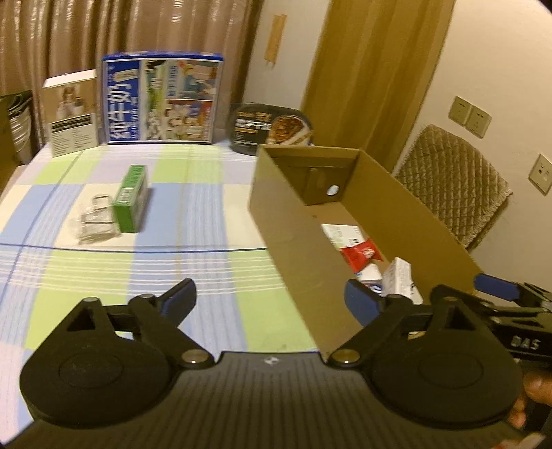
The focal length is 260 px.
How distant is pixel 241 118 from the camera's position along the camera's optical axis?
56.3 cm

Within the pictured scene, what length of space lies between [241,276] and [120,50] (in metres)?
1.360

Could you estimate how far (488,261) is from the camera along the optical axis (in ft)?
1.954

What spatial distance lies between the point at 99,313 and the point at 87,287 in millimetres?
272

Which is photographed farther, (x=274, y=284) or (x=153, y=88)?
(x=153, y=88)

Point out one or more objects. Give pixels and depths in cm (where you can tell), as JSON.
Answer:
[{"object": "small beige box", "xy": [72, 111], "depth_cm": 40.9}, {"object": "clear plastic pack", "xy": [97, 221]}, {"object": "large blue milk carton", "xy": [160, 97], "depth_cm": 49.0}, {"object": "black meal tray", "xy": [271, 126], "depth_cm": 57.9}, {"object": "green box", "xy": [131, 199], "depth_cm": 33.3}, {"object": "table", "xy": [193, 273]}]

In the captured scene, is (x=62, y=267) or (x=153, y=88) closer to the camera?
(x=62, y=267)

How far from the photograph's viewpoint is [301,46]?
69.0 centimetres

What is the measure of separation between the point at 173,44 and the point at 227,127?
95.0 cm

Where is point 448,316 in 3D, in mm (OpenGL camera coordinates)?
(65, -36, -74)

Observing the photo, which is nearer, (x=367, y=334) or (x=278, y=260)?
(x=367, y=334)

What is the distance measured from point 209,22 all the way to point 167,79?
92.1 centimetres

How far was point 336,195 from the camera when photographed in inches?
20.34

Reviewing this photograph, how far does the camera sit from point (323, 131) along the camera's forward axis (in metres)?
0.791

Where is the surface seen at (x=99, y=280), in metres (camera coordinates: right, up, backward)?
(-0.230, -0.080, -0.281)

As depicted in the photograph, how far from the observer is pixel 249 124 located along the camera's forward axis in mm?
570

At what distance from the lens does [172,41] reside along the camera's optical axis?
3.415 feet

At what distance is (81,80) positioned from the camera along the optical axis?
1.253 feet
